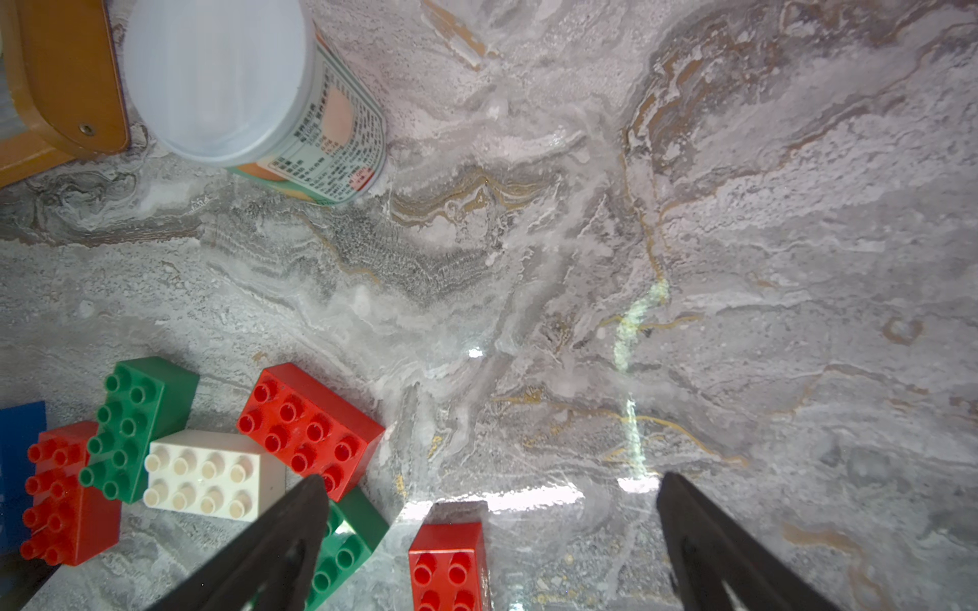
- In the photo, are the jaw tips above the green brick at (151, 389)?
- no
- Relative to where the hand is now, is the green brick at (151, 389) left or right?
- left
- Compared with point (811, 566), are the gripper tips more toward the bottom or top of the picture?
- top
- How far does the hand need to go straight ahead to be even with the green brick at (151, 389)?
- 7.4 cm
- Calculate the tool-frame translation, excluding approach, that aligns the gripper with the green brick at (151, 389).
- 17.5 cm left, then 2.9 cm down
